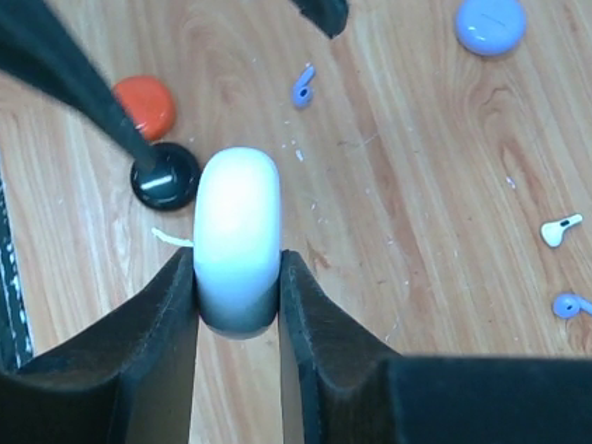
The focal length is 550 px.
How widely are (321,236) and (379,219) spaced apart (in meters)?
0.04

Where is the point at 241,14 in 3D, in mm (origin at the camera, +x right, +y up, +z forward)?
(-41, 159, 407)

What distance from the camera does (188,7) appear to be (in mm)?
406

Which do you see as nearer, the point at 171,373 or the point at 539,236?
the point at 171,373

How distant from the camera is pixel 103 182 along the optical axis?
0.38 m

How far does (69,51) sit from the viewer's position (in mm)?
130

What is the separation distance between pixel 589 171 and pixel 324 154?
0.19 metres

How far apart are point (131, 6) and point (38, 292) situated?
223 millimetres

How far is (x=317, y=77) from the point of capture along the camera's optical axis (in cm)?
40.3

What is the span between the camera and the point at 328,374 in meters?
0.07

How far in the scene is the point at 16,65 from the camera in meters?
0.14

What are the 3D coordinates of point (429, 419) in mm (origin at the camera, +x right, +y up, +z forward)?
(8, -11, 33)

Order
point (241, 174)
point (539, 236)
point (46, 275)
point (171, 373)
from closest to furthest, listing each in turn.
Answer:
1. point (171, 373)
2. point (241, 174)
3. point (46, 275)
4. point (539, 236)

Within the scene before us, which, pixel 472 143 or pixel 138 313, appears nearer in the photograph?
pixel 138 313

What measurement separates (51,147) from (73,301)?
113 mm

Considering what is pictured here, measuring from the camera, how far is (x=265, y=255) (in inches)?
4.85

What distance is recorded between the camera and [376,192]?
15.42 inches
